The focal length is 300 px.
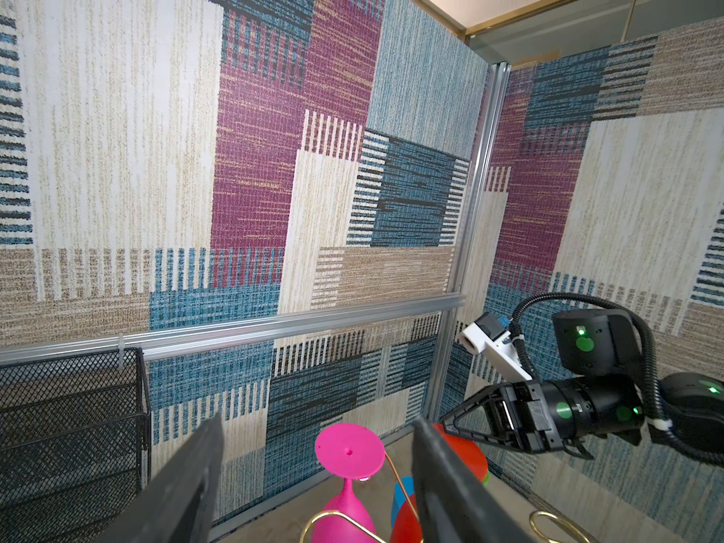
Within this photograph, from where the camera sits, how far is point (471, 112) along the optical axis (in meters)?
0.80

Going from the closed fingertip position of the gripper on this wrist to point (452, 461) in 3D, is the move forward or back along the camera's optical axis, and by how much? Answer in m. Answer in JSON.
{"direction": "back", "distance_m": 0.017}

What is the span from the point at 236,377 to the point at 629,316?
0.56 meters

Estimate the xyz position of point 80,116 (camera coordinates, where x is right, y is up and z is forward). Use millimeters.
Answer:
(-318, 164, 295)

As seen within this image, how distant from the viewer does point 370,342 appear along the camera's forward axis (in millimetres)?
773

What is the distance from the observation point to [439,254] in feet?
2.83

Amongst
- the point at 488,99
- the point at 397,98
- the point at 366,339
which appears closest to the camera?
the point at 397,98

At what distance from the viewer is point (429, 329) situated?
937mm

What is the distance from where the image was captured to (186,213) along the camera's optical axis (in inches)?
15.75

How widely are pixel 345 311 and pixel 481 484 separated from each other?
548 millimetres

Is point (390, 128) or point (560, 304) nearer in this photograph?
point (390, 128)

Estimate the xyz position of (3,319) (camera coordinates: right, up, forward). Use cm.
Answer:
(-41.6, -5.3, 29.5)

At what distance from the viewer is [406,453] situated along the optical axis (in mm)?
835

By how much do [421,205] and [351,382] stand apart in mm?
438

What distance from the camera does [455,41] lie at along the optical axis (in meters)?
0.69

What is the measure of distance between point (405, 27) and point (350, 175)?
10.88 inches

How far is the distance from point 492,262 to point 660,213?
311 millimetres

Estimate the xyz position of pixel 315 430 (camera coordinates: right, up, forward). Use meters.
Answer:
(-0.114, -0.348, 0.713)

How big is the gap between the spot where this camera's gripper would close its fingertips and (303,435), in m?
0.68

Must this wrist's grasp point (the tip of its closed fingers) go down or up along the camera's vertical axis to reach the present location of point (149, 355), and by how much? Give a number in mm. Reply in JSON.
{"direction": "down", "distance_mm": 58}

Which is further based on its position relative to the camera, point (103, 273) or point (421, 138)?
point (421, 138)

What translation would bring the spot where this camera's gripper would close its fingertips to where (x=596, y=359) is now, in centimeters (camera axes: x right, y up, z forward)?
(26.9, -4.1, 28.8)

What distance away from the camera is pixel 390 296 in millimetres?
772

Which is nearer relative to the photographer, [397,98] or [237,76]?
[237,76]

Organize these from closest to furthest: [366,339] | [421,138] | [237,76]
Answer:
[237,76] → [421,138] → [366,339]

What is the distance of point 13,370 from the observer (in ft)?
0.93

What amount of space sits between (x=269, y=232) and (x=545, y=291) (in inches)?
25.85
